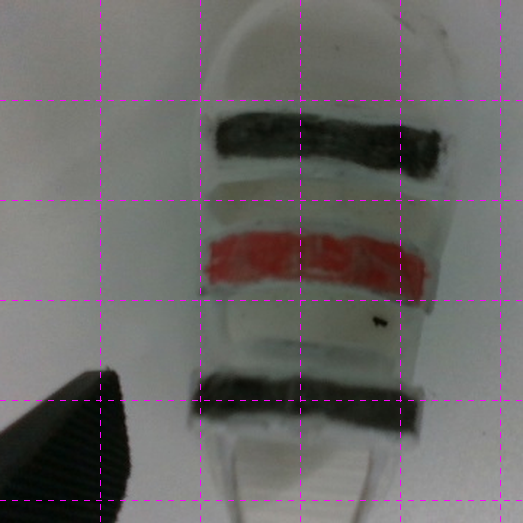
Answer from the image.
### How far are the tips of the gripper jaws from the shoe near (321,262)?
0.032 metres

